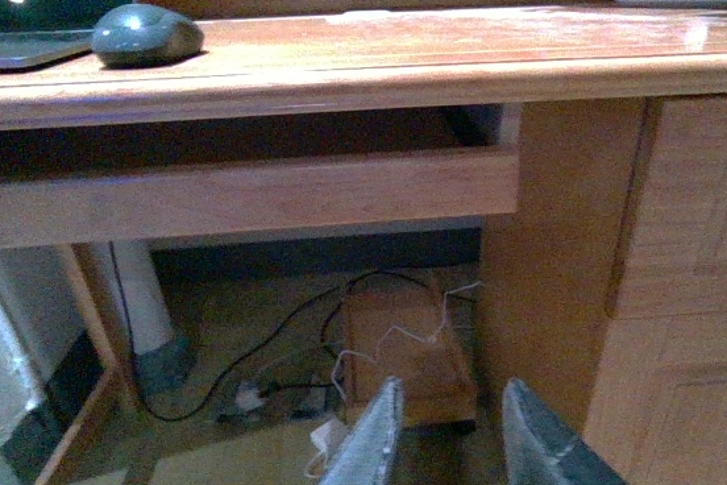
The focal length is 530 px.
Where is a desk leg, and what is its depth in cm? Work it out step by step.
Position in the image: (95, 299)
Opposite edges: (89, 331), (119, 319)
Span in the image = √((119 - 89)² + (331 - 319)²) = 32 px
Actual span ≈ 5.9 cm
Distance = focal length × actual span / span in the image = 530 × 5.9 / 32 = 97.7 cm
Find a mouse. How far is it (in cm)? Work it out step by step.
Position in the image: (136, 36)
Opposite edges: (92, 36), (203, 36)
Span in the image = 203 - 92 = 111 px
Actual span ≈ 7.8 cm
Distance = focal length × actual span / span in the image = 530 × 7.8 / 111 = 37.2 cm
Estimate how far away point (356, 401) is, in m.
1.02
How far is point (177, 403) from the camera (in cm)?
111.6
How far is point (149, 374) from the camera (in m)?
1.13
